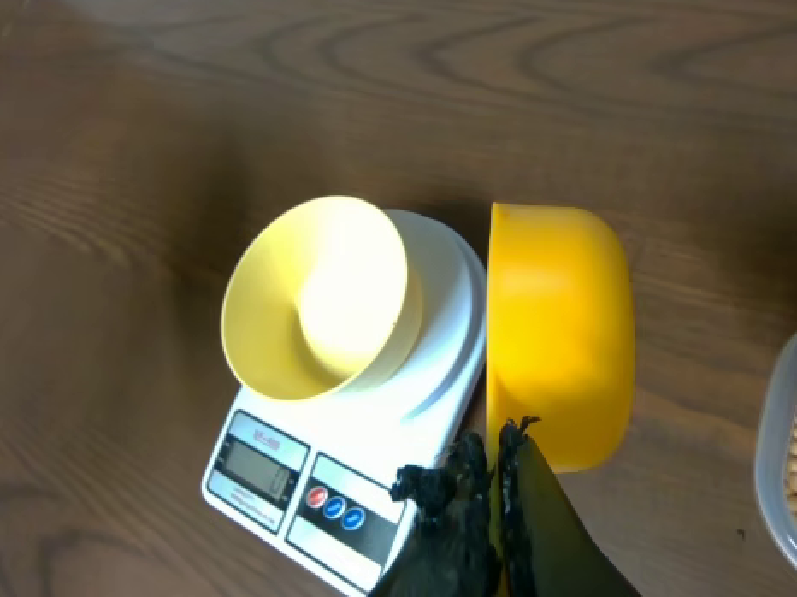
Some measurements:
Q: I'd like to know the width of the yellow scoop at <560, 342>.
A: approximately 3.1 cm
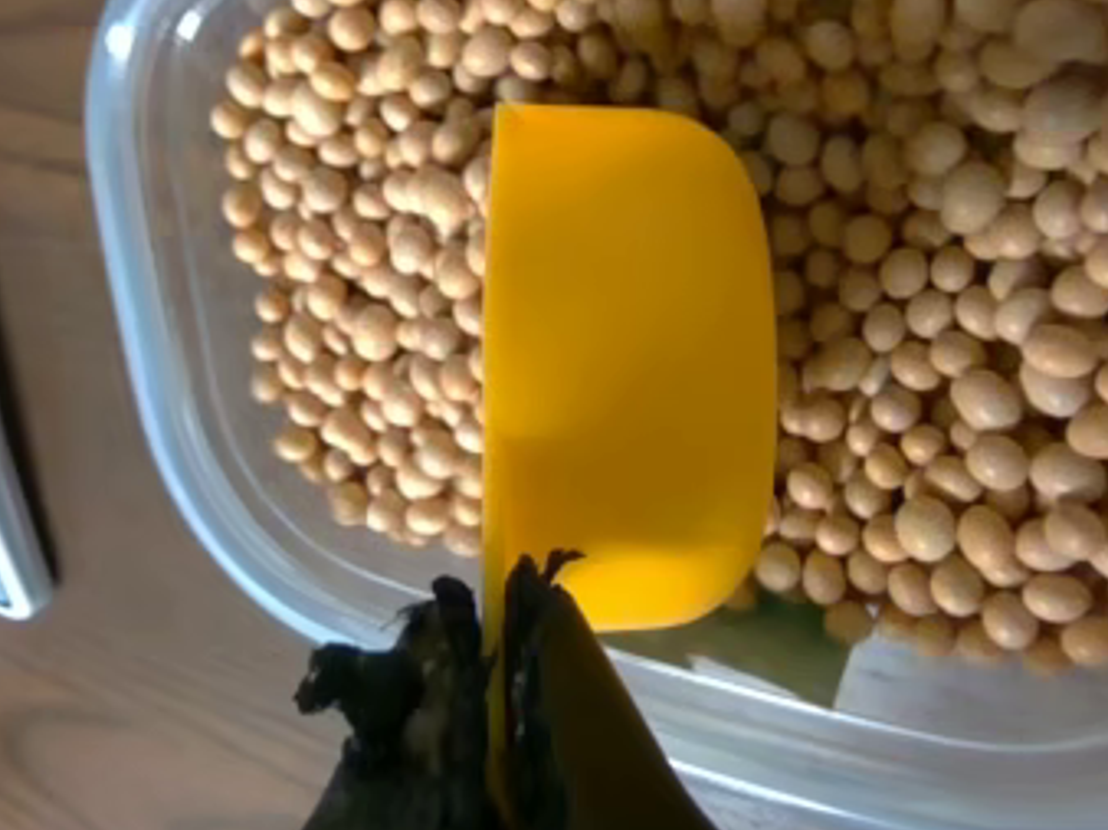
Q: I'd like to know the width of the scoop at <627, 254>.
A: approximately 3.2 cm
